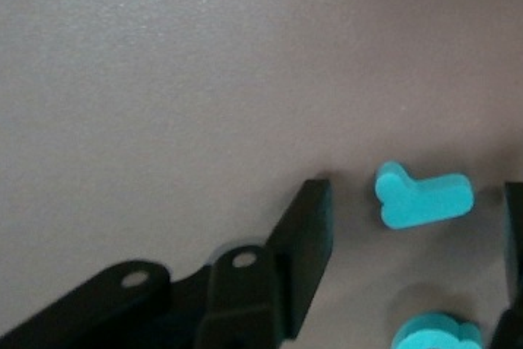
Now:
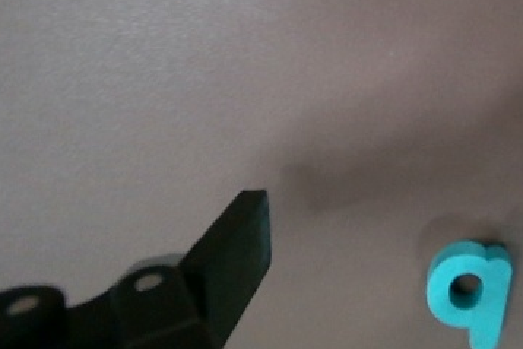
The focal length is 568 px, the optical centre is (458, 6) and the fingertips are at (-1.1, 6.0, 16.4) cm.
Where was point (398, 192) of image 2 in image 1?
[380, 249]
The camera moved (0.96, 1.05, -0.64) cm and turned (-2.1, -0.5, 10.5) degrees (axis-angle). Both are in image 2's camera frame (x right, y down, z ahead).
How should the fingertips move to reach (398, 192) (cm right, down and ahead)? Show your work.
Same point in image 1: (380, 249)
Lens distortion: small
With the camera's turn undone = (380, 249) rotated by (2.1, 0.5, -10.5) degrees = (429, 234)
Disparity in y = 234 − 192 = 42 px
Pixels from centre = 234 − 6 = 228 px
Depth = (focal length × move down − pixels from centre × move ahead) ÷ disparity = (568 × 1.05 − 228 × (-0.64)) ÷ 42 = (596.4 − (-145.92)) ÷ 42 = 742.32 ÷ 42 = 17.7 cm
Right of the camera = (x − centre x) × depth ÷ focal length = (398 − 458) × 17.7 ÷ 568 = -1.9 cm
Down from the camera = (y − centre y) × depth ÷ focal length = (192 − 6) × 17.7 ÷ 568 = 5.8 cm
From the fingertips = (right, down, depth) − fingertips = (-1.9, 5.8, 17.7) − (-1.1, 6.0, 16.4) = (-0.8, -0.2, 1.3) cm
Is that point where the fingertips would close? maybe
